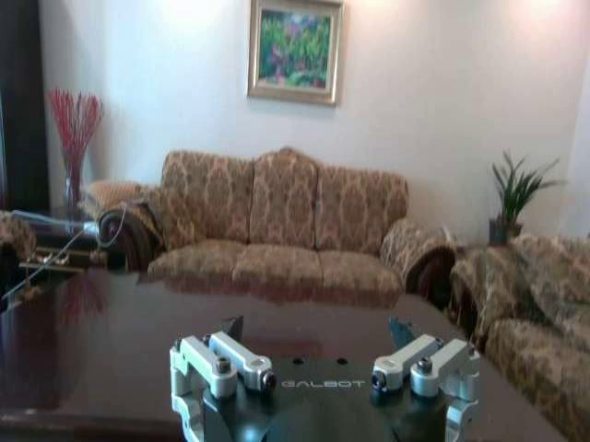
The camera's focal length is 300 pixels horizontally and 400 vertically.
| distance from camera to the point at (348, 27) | 2.6 meters |
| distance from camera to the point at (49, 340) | 0.9 meters |
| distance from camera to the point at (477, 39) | 2.7 meters |
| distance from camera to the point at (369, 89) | 2.7 meters |
